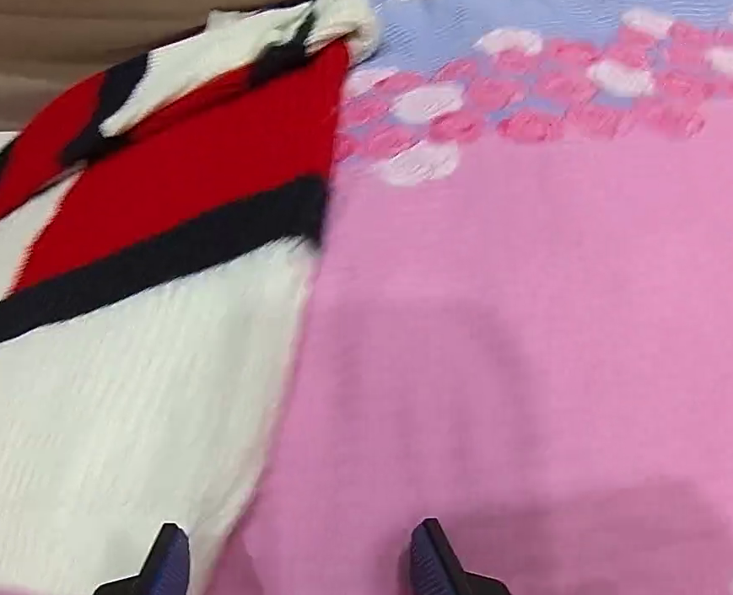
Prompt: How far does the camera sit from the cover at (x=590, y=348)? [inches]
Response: 5.4 inches or so.

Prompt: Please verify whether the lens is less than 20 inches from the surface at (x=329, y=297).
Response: Yep.

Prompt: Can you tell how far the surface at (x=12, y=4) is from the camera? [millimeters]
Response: I'd estimate 392 millimeters.

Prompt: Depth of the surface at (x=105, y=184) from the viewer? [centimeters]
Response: The depth is 30.8 centimeters.

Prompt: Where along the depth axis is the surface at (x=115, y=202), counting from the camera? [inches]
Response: It's about 11.2 inches away.

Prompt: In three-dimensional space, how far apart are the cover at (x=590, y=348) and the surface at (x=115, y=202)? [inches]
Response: About 10.5 inches apart.

